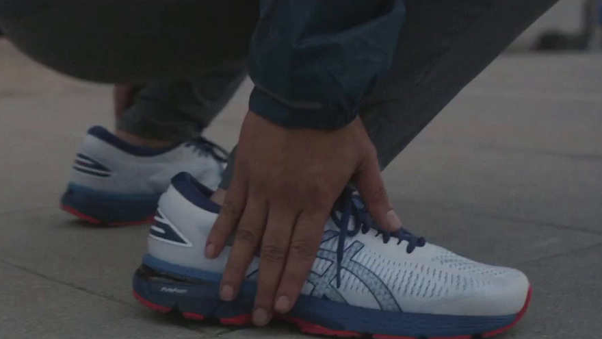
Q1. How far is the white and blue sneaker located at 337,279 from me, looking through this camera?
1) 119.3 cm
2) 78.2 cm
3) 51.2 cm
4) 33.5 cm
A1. 1

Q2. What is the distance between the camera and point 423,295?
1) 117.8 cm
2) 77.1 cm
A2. 1

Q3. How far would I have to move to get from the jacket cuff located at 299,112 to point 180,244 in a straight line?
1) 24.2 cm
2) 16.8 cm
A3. 2

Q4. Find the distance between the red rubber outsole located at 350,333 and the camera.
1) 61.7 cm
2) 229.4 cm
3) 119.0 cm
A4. 3

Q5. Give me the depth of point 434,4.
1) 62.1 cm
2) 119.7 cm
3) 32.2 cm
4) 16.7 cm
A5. 2

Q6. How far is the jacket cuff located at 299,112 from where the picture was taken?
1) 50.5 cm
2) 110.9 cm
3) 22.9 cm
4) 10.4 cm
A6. 2

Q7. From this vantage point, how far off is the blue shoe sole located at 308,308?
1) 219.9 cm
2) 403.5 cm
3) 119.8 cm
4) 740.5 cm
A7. 3

